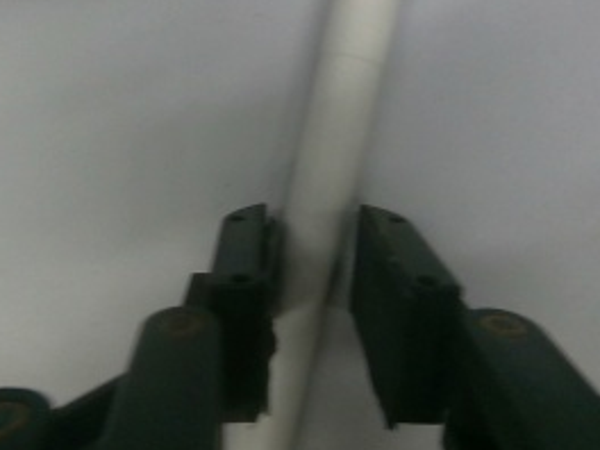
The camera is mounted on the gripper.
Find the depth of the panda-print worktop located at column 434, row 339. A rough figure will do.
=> Not in frame
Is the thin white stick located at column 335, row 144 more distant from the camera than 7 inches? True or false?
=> False
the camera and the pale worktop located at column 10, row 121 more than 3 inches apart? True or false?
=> True
